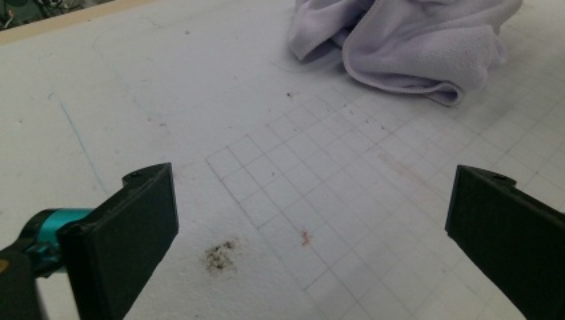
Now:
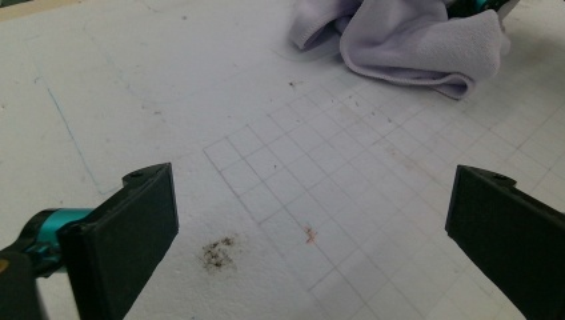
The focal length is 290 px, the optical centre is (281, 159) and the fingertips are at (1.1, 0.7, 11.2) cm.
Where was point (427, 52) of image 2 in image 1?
[421, 59]
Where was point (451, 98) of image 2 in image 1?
[442, 104]
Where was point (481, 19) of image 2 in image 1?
[475, 28]
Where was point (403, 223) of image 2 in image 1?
[394, 226]
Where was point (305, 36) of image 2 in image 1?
[307, 48]
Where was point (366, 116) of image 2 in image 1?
[360, 124]
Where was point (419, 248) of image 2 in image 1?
[408, 249]
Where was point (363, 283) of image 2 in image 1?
[355, 283]
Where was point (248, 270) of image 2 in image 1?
[248, 271]
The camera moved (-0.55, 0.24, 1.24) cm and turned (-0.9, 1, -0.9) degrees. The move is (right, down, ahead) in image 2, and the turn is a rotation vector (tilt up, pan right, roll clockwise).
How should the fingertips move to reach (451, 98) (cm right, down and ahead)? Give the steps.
In image 1: (442, 104)
Lens distortion: small
With the camera's turn undone = (442, 104) rotated by (0.9, -1, 0.9) degrees = (437, 102)
Shift in x = 437 - 451 = -14 px
Pixels from centre = 437 - 281 = 156 px
Depth = (focal length · move right - pixels from centre · move ahead) / shift = (290 · (-0.55) - 156 · 1.24) / (-14) = (-159.5 - 193.44) / (-14) = -352.94 / (-14) = 25.2 cm
Right of the camera ≈ 14.9 cm
Down from the camera ≈ -5.4 cm
Offset = (right, down, depth) - fingertips = (14.9, -5.4, 25.2) - (1.1, 0.7, 11.2) = (13.8, -6.1, 14.0) cm
Would closing now pinch that exact spot? no
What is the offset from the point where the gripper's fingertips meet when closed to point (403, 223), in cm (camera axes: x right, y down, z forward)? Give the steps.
In image 1: (394, 226)
Lens distortion: small
With the camera's turn undone = (394, 226) rotated by (0.9, -1, 0.9) degrees = (387, 223)
Shift in x = 387 - 403 = -16 px
Pixels from centre = 387 - 281 = 106 px
Depth = (focal length · move right - pixels from centre · move ahead) / shift = (290 · (-0.55) - 106 · 1.24) / (-16) = (-159.5 - 131.44) / (-16) = -290.94 / (-16) = 18.2 cm
Right of the camera = (x - centre x) · depth / focal length = (403 - 281) · 18.2 / 290 = 7.7 cm
Down from the camera = (y - centre y) · depth / focal length = (223 - 159) · 18.2 / 290 = 4.0 cm
Offset = (right, down, depth) - fingertips = (7.7, 4.0, 18.2) - (1.1, 0.7, 11.2) = (6.6, 3.3, 7.0) cm
Would closing now pinch that exact spot? no
